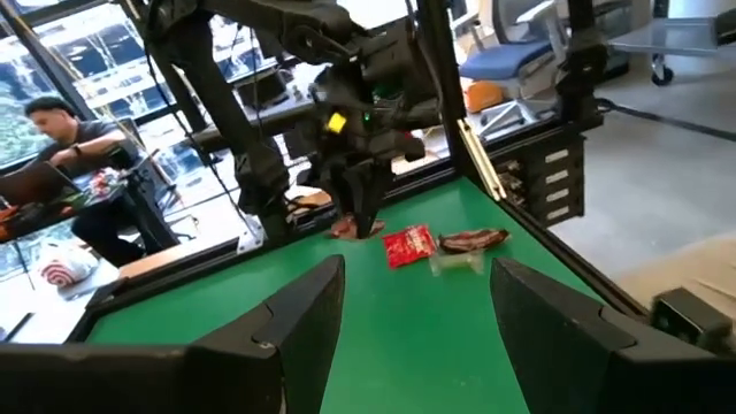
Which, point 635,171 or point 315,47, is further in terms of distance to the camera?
point 635,171

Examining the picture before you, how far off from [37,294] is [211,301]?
3166mm

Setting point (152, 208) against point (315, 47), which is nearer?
point (315, 47)

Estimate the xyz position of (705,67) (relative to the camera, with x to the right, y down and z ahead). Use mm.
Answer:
(2219, -951, 2448)

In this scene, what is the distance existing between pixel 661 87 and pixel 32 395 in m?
3.245

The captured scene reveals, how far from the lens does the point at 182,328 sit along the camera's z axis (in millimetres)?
562

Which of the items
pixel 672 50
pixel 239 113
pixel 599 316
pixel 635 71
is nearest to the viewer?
pixel 599 316

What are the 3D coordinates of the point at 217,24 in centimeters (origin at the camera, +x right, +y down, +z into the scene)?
(-23.1, -28.0, 55.6)

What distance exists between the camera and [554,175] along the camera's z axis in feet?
2.324

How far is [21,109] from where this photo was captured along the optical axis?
2.668 m

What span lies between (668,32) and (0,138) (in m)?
4.534

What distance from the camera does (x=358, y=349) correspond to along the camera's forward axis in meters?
0.432

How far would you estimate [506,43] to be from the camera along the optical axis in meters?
2.529

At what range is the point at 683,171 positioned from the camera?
69.42 inches

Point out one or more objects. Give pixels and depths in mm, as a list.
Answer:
- red packet (409, 244): 553 mm
- darker bar (470, 239): 505 mm
- person (69, 150): 1873 mm

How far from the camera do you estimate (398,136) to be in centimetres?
38.9

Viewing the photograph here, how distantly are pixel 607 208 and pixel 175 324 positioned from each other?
1.815 meters

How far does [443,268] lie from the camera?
500 mm
